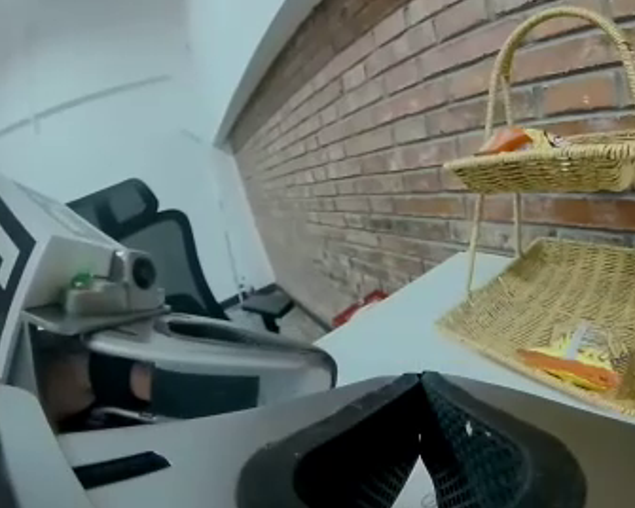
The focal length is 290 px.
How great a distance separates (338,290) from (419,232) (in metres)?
0.758

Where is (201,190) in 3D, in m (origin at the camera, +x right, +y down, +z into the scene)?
(-1.009, -0.525, 2.530)

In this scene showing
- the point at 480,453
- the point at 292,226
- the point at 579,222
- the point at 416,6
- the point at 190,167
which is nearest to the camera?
the point at 480,453

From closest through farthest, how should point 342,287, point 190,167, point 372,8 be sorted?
point 372,8 → point 342,287 → point 190,167

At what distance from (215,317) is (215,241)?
1.608 meters

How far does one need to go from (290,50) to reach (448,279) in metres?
0.983

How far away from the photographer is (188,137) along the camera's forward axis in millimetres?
2436

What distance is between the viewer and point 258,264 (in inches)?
109.04

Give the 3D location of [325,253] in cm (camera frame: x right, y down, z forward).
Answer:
(3.3, -0.4, 133.5)

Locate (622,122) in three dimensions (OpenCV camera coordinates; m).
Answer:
(0.370, -0.172, 0.202)

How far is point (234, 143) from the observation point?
2341mm

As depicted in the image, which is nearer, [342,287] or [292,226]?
[342,287]

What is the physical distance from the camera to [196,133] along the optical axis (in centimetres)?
245.0

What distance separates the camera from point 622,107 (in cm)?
19.4

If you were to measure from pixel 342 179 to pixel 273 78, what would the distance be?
62.5cm

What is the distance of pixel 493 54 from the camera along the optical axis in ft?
1.094

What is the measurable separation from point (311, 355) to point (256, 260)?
8.800 feet

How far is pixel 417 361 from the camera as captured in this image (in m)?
0.323

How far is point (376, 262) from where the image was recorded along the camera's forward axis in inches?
36.97

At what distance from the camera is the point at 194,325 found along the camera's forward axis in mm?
168

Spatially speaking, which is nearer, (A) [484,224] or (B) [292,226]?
(A) [484,224]

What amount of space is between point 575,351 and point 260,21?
3.471ft
